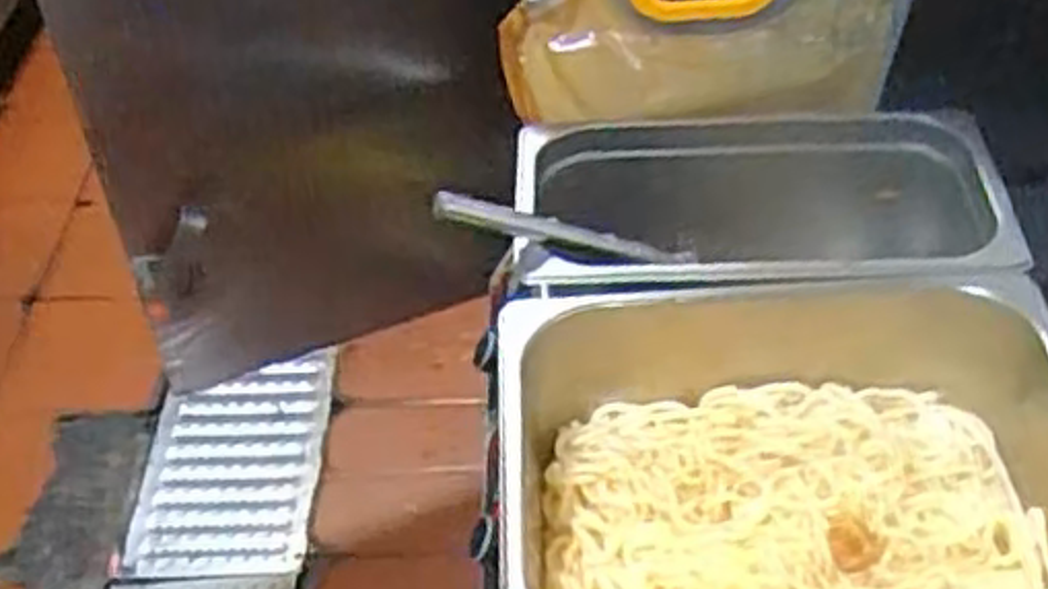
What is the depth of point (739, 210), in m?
0.784
